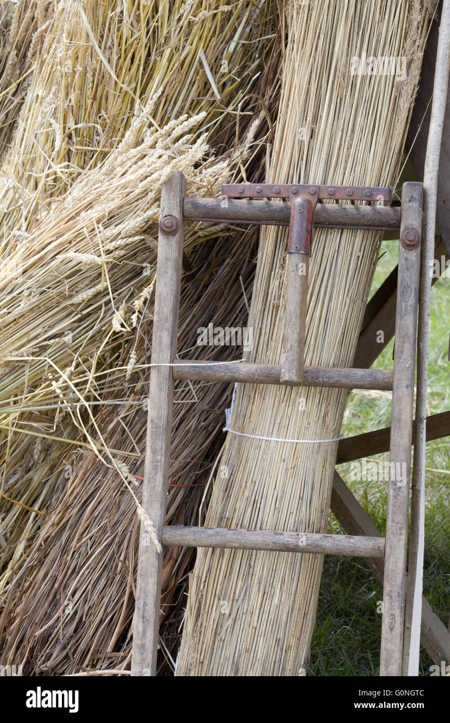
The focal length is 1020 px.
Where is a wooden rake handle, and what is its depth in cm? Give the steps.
Position in the image: (297, 290)
Opposite edges: (291, 384), (303, 196)
Span in the image = sqrt((303 - 291)^2 + (384 - 196)^2) = 188 px
Real span ≈ 30.3 cm
Distance = focal length * real span / span in the image = 1020 * 30.3 / 188 = 164.4 cm
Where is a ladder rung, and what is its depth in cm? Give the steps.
Position in the image: (270, 540)
Opposite edges: (162, 536), (383, 546)
Span in the image = sqrt((383 - 162)^2 + (546 - 536)^2) = 221 px
Real span ≈ 35.7 cm
Distance = focal length * real span / span in the image = 1020 * 35.7 / 221 = 164.8 cm
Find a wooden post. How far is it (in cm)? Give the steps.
Position in the image: (160, 424)
Opposite edges: (142, 674), (179, 171)
Span in the image = sqrt((179 - 142)^2 + (674 - 171)^2) = 504 px
Real span ≈ 82.6 cm
Distance = focal length * real span / span in the image = 1020 * 82.6 / 504 = 167.2 cm
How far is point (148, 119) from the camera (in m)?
1.86
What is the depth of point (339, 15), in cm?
171.5
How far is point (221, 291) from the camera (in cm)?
198.3
